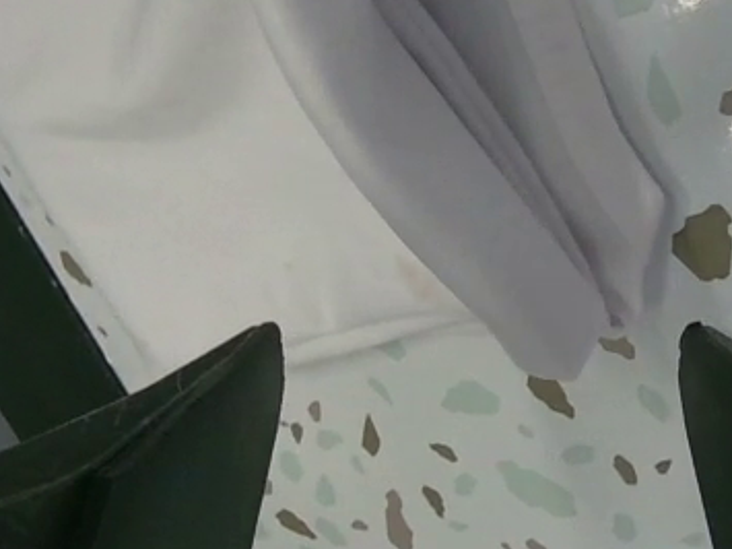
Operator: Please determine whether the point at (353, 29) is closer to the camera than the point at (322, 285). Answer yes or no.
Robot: yes
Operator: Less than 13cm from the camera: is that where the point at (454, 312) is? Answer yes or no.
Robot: no
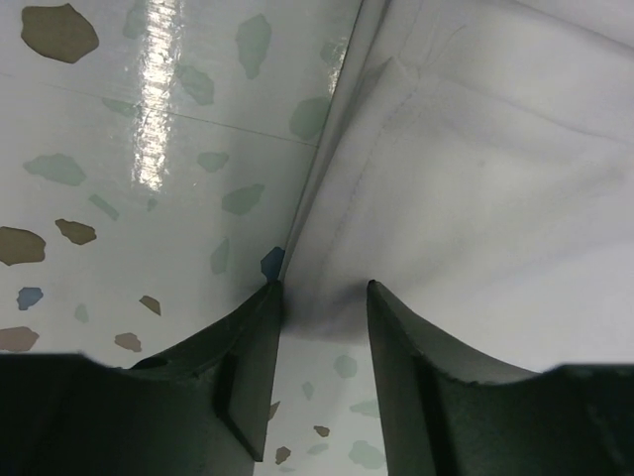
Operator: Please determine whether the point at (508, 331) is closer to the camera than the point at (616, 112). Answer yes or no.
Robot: no
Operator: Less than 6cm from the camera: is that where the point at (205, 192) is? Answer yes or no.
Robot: no
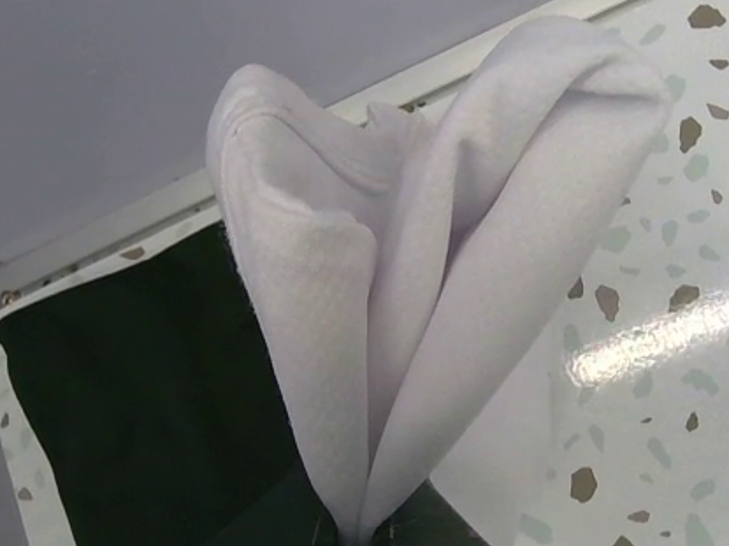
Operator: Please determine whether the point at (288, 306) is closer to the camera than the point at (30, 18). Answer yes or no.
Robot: yes
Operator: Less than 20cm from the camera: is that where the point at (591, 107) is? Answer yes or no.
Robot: yes
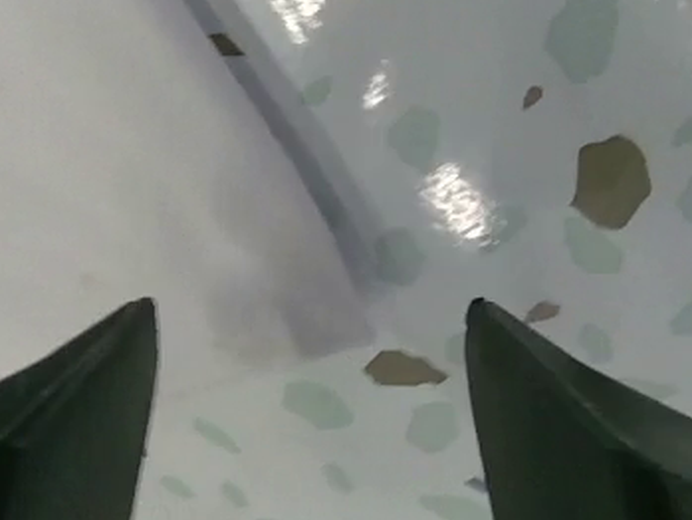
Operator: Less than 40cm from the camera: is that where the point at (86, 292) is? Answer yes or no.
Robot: yes
